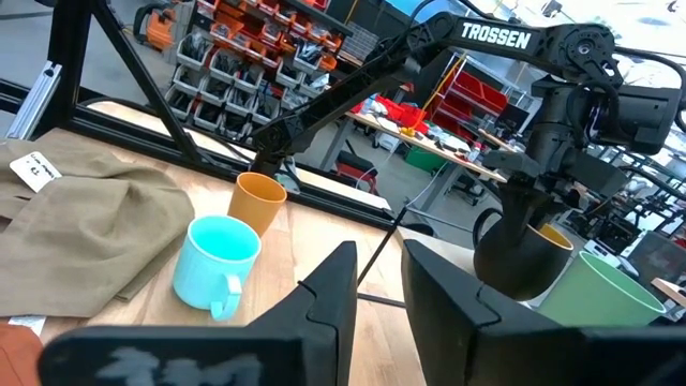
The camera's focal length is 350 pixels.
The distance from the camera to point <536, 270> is 44 cm.
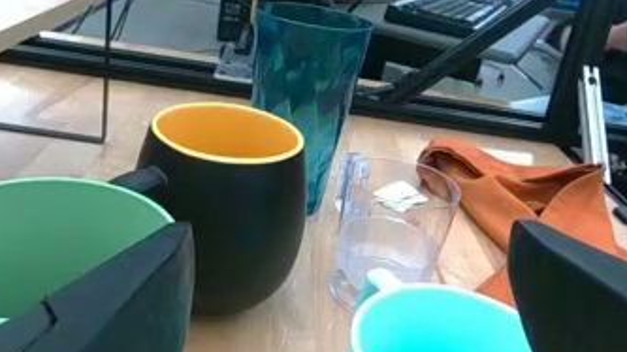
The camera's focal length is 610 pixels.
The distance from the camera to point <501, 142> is 77 cm.
